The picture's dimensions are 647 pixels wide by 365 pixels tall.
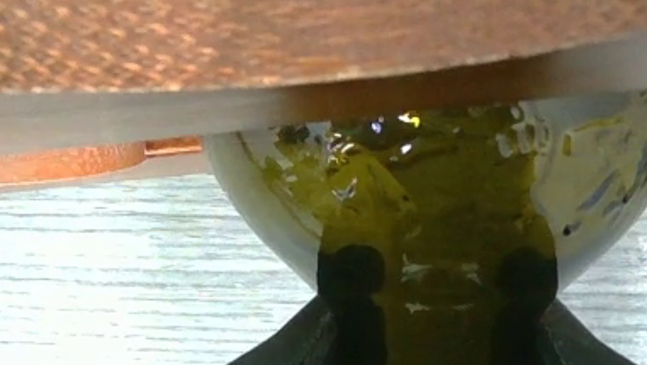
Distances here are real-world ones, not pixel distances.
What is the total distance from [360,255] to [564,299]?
0.084 metres

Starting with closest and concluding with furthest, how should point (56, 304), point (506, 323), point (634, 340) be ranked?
point (506, 323) → point (634, 340) → point (56, 304)

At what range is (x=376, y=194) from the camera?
99mm

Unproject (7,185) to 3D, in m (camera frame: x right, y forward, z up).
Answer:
(-0.078, 0.202, -0.001)

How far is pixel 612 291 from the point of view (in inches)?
6.51

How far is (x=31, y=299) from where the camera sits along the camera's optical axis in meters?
0.202

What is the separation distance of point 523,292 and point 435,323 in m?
0.014

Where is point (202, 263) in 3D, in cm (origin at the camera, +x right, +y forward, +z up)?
(-2.9, 19.1, -2.1)

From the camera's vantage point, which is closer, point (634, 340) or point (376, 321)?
point (376, 321)

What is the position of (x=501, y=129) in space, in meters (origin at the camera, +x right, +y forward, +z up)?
(0.023, 0.093, 0.007)

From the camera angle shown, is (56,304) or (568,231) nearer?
(568,231)

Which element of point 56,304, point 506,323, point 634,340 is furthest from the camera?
point 56,304

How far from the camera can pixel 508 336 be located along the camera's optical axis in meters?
0.104

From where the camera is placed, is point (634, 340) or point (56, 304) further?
point (56, 304)

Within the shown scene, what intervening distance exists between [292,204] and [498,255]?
30mm

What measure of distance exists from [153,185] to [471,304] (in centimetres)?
11.2

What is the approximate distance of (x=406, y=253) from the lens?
0.332 ft

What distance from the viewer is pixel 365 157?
98 millimetres

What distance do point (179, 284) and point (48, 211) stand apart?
39 mm

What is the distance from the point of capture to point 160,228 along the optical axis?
0.634 feet

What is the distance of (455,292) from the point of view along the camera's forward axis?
0.101m

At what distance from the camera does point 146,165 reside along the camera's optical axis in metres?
0.190

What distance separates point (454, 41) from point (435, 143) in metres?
0.039
